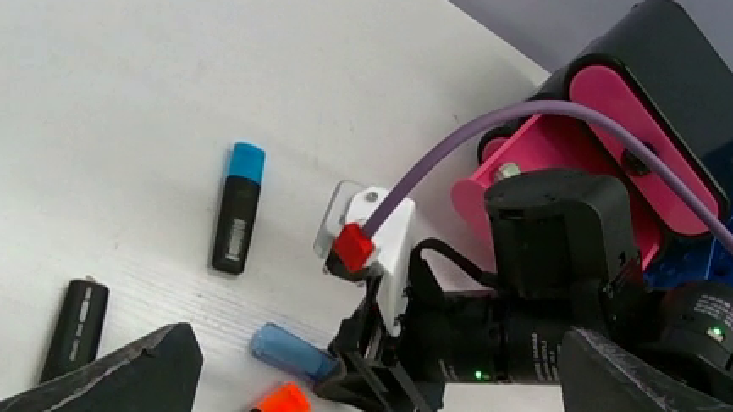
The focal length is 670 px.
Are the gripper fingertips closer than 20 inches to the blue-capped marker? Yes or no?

Yes

